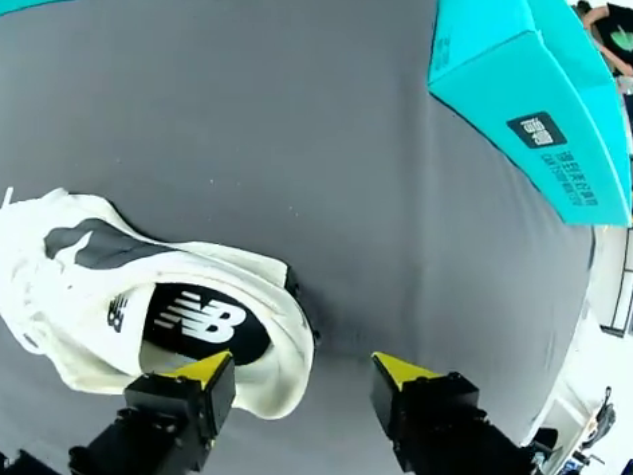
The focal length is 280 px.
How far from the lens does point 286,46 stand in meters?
0.204

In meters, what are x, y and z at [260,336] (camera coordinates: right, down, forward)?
(-0.037, 0.066, 0.178)

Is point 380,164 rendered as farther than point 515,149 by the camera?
No

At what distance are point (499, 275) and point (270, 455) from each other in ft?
1.094

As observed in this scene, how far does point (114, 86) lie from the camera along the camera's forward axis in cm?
16.6

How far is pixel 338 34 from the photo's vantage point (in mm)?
216

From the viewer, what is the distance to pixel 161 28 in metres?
0.171

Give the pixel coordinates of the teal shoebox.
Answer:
[525, 42]

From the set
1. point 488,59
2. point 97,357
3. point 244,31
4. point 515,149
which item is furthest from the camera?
point 515,149

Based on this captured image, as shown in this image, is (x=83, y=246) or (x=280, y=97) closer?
(x=83, y=246)

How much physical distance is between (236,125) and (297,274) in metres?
0.126

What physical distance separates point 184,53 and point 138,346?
0.729 ft

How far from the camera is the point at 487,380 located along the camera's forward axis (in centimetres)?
30.9

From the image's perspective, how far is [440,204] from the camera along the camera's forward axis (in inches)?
10.09

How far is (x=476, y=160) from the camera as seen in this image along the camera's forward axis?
0.269 m

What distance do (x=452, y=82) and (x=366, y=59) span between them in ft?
0.279

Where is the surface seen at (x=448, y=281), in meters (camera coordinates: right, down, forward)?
(0.136, 0.043, 0.266)

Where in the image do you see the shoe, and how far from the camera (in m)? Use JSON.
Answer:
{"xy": [109, 291], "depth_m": 0.104}

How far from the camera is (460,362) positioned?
28.5 centimetres
